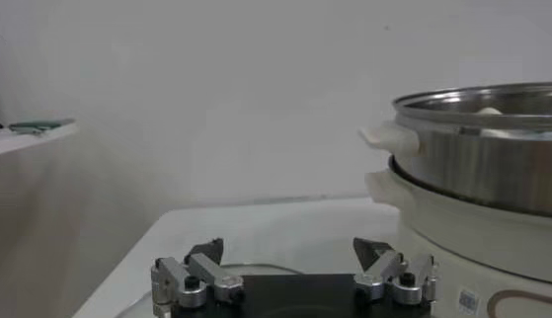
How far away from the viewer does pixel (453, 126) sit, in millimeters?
about 261 millimeters
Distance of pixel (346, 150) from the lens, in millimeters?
about 658 millimeters
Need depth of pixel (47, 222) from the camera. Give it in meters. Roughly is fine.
about 0.74 meters
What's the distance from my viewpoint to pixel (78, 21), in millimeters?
about 619 millimeters
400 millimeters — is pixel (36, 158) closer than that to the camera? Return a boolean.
false
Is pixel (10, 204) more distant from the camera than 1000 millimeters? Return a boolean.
false
